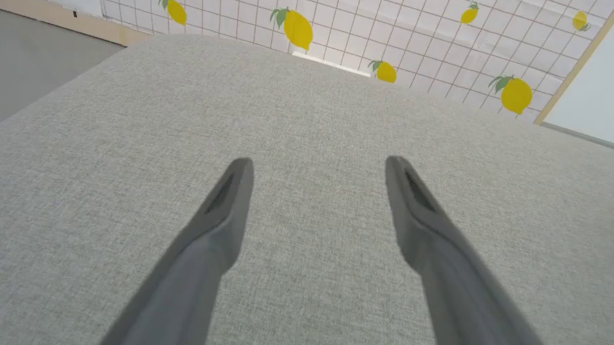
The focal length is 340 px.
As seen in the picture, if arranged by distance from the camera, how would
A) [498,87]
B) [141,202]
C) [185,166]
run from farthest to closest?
[498,87] > [185,166] > [141,202]

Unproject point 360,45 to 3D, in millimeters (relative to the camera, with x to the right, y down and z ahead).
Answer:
(138, -330, 855)

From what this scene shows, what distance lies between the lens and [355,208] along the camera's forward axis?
23.2 cm

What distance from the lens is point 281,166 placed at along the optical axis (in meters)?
0.249

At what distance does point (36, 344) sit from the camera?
0.146 meters

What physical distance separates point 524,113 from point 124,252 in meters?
0.976

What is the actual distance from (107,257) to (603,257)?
324 mm

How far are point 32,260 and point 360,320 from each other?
0.556 ft

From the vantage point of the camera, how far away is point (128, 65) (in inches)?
12.71

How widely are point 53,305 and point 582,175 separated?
0.421 metres

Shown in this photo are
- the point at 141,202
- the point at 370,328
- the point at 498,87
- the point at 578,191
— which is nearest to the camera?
the point at 370,328

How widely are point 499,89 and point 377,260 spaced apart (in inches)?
32.83

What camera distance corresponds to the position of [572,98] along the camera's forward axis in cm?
99.9

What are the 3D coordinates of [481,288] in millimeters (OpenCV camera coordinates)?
(38, 25, 75)

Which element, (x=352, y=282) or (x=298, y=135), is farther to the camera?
(x=298, y=135)

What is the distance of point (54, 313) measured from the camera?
156 millimetres

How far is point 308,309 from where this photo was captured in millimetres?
179

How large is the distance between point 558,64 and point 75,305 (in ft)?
3.280

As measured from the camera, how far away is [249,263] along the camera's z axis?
0.190 meters

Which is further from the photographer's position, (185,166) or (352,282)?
(185,166)

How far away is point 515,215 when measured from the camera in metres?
0.258

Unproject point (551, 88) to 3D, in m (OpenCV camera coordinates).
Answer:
(0.611, -0.209, 0.825)

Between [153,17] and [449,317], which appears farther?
[153,17]
